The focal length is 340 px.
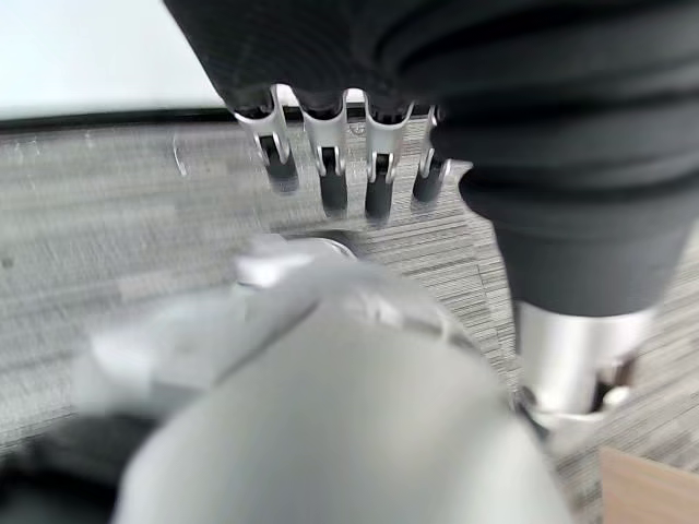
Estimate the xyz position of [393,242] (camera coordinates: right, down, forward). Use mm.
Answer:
(74, -78, 697)

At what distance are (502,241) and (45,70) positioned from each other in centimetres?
59.9

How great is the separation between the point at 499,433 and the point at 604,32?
15.4cm

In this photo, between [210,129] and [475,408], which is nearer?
[475,408]

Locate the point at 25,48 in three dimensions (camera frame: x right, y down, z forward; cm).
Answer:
(-37.9, -26.6, 38.5)

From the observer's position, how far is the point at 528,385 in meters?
0.09

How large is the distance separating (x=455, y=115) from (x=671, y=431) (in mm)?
1152

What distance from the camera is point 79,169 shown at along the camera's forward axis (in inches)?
21.52

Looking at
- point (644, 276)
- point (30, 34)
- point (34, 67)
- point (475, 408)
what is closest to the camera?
point (644, 276)

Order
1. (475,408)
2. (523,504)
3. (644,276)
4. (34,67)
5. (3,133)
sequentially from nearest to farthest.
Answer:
(644,276) → (523,504) → (475,408) → (34,67) → (3,133)

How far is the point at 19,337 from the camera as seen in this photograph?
1.612 ft

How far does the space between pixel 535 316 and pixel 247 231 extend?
589mm

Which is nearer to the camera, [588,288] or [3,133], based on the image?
[588,288]

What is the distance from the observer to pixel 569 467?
73.7cm

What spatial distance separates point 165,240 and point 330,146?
0.51 metres

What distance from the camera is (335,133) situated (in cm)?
15.0

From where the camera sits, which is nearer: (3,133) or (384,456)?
(384,456)

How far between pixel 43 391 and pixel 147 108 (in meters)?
0.45

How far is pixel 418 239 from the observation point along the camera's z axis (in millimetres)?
717

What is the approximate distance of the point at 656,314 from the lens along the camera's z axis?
888 millimetres

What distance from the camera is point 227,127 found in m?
0.62

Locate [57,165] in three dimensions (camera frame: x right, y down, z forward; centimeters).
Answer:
(-47.0, -18.1, 53.8)

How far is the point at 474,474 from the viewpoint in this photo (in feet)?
0.46
